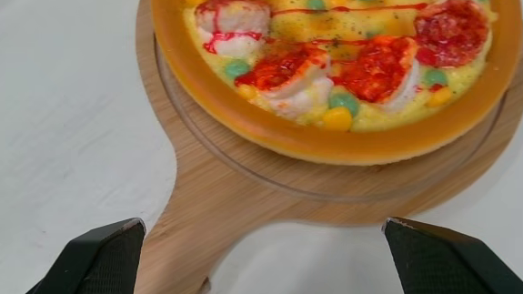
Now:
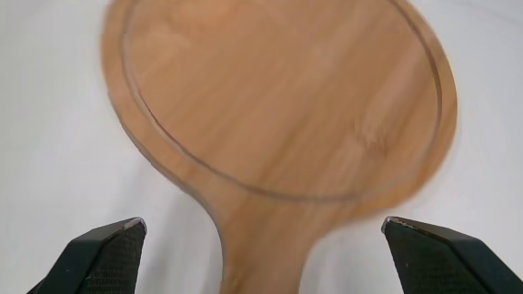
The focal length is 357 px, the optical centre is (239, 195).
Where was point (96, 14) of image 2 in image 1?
out of view
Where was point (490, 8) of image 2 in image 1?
out of view
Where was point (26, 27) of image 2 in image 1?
out of view
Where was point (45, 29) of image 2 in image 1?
out of view
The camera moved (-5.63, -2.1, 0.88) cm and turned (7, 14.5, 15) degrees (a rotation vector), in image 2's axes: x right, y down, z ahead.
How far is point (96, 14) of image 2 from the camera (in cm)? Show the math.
Same point in image 1: out of view, so can't triangulate
Estimated depth ≈ 18.6 cm
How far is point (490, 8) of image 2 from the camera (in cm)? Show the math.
Same point in image 1: out of view, so can't triangulate
Estimated depth ≈ 25.3 cm
